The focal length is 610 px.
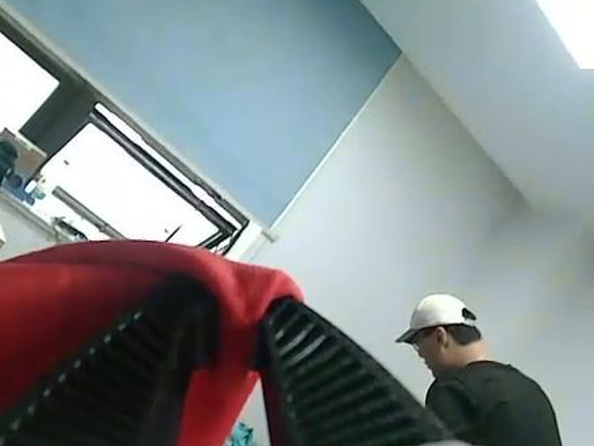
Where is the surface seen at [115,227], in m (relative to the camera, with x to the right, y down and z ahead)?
(-0.757, 0.020, 2.501)

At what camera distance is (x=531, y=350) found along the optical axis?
3.06m

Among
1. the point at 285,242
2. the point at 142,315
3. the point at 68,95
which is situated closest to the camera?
the point at 142,315

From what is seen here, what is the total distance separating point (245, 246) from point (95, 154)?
0.75m

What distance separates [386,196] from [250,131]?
0.81m

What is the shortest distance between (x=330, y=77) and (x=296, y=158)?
0.39 metres

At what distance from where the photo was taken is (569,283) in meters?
3.15

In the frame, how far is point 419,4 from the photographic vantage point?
2568mm

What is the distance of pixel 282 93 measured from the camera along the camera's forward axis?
102.63 inches

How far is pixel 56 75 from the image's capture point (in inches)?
90.10

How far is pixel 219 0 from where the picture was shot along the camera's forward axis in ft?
7.95

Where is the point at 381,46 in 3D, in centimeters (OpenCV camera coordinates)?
(38.7, -81.0, 279.1)

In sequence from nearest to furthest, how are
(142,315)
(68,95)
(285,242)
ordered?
(142,315) → (68,95) → (285,242)

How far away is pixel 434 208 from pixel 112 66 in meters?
1.72

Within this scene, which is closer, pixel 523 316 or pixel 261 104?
pixel 261 104

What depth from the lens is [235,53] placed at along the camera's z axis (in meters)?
2.48

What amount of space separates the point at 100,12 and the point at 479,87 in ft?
5.49

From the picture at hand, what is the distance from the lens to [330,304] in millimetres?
2975

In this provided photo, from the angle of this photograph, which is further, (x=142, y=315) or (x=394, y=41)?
(x=394, y=41)

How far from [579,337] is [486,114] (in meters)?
1.14

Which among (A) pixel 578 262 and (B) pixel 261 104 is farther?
(A) pixel 578 262

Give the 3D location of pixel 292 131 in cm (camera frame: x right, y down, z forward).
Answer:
(-2.1, -40.1, 265.9)

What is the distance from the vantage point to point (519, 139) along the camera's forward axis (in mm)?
2960
